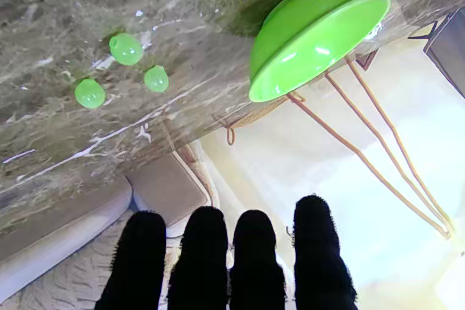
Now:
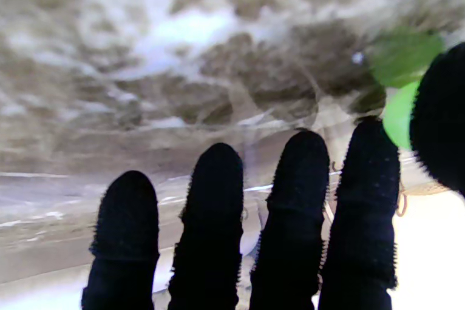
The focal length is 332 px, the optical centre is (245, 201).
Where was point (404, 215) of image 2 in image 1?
[236, 149]
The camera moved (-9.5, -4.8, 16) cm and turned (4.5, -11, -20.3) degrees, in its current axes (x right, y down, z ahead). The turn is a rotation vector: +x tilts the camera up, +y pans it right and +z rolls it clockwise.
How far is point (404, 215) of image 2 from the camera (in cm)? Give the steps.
In image 1: (236, 149)
Lens distortion: small
Without the rotation = (236, 149) rotated by (-4.5, 11, 20.3) degrees = (313, 186)
Disparity in x = 313 − 404 = -91 px
Pixels from centre = 313 − 245 = 68 px
Depth = (focal length × move right − pixels from centre × move ahead) / disparity = (332 × (-9.5) − 68 × 16) / (-91) = (-3154 − 1088) / (-91) = -4242 / (-91) = 46.6 cm
